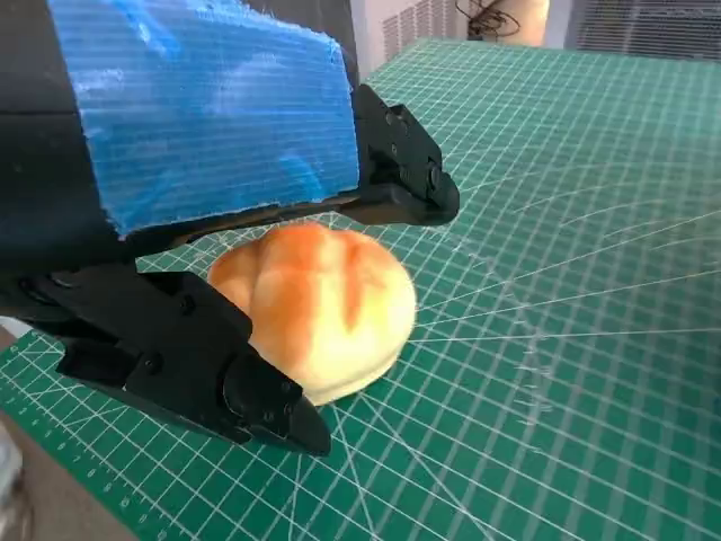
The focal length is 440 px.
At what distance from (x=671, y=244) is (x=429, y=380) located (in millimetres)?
133

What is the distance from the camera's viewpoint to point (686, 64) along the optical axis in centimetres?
32.7

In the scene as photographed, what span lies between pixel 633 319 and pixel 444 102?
0.701 ft

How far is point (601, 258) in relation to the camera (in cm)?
19.9

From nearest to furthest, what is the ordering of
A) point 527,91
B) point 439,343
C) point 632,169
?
point 439,343, point 632,169, point 527,91

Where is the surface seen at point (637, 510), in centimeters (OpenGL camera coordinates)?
(8.2, -6.9, -12.8)

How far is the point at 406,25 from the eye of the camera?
166.1 centimetres

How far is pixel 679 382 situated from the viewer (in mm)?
154

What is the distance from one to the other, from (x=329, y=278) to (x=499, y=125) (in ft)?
0.666

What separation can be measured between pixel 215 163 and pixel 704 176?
0.877 ft

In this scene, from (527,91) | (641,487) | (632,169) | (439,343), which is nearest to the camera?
(641,487)

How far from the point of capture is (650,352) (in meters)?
0.164

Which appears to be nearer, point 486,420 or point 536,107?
point 486,420

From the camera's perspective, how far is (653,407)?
0.149 m

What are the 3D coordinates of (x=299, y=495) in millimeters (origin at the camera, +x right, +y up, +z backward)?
(-19, -72, -142)

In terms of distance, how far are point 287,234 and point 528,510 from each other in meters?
0.116

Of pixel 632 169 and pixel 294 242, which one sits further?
pixel 632 169

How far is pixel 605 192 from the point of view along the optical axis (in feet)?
0.758

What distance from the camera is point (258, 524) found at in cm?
13.7

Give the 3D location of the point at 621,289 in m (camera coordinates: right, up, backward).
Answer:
(0.111, -0.007, -0.186)

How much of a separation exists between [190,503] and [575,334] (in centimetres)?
15.2

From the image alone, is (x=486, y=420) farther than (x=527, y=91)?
No

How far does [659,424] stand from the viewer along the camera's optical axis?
145 mm
